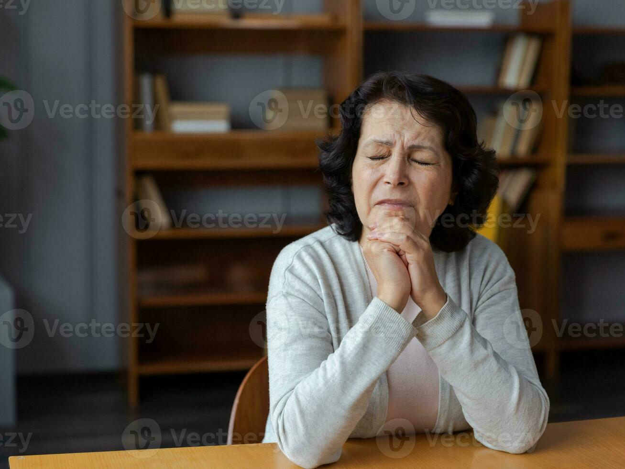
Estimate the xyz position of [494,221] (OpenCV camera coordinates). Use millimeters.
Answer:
(679, -47, 2889)

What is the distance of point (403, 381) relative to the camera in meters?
1.41

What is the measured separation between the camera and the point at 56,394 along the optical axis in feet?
12.3

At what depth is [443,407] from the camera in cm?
140

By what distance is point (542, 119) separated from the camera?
4033 mm

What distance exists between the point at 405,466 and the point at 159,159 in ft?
8.57

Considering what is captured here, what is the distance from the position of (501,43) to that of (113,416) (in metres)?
2.82

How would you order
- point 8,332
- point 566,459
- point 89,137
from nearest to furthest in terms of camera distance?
point 566,459, point 8,332, point 89,137

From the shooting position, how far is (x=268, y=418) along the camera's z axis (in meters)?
1.50

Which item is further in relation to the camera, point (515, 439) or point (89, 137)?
point (89, 137)

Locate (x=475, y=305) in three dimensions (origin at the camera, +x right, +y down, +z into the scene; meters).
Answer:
(0.32, 0.14, 1.50)

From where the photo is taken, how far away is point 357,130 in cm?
149

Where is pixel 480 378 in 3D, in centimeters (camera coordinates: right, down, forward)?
(27, 24, 126)

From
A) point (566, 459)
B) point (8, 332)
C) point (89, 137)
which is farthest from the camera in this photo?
point (89, 137)

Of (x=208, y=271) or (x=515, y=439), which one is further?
(x=208, y=271)

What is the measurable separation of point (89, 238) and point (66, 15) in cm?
112

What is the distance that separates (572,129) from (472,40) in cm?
75

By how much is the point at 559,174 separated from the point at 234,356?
191 centimetres

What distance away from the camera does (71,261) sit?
13.0ft

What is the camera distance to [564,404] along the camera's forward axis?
361cm

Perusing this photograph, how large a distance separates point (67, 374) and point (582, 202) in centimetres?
301

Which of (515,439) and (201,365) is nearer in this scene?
(515,439)

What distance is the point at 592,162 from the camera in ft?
13.3
